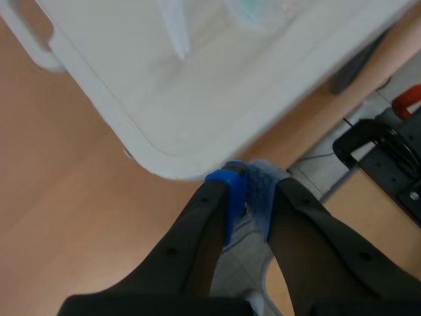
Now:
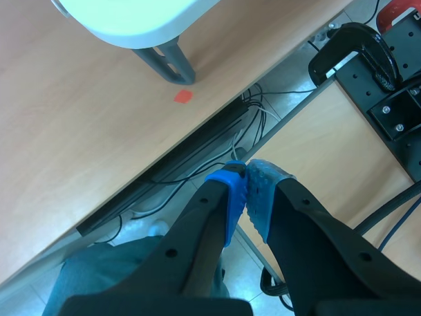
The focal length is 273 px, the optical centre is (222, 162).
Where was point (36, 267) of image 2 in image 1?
out of view
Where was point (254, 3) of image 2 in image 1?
hidden
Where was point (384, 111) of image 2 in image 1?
[412, 197]
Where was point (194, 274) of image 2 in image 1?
on the gripper
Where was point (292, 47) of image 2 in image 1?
[316, 140]
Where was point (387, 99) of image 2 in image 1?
[414, 185]
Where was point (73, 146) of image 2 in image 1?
[123, 236]
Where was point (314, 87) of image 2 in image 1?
hidden
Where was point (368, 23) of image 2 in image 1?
[385, 87]
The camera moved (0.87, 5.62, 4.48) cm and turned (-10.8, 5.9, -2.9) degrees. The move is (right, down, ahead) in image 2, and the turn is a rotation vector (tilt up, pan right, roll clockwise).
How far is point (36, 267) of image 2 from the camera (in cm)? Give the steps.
Same point in image 1: out of view, so can't triangulate
Depth by eye ≈ 60.3 cm
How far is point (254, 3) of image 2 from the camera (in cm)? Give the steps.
Same point in image 1: hidden, so can't triangulate
Depth by eye ≈ 39.8 cm
